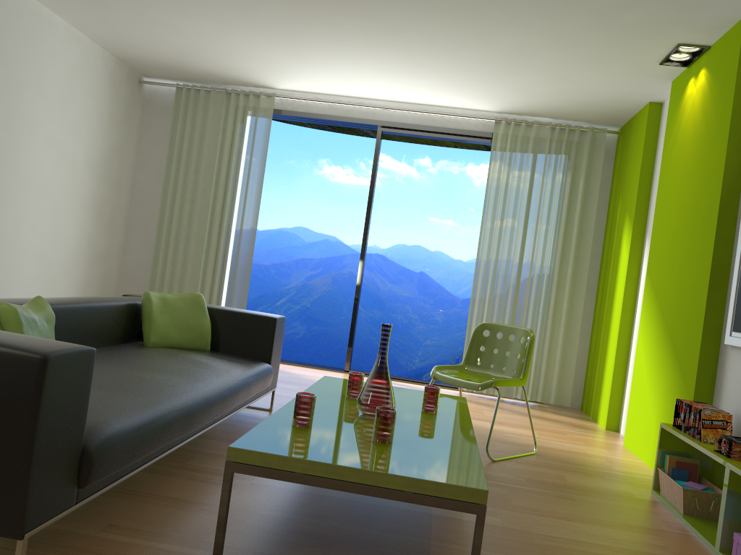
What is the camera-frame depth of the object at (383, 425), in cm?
232.8
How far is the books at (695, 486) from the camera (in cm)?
314.7
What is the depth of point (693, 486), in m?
3.115
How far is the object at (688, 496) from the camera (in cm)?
319.4
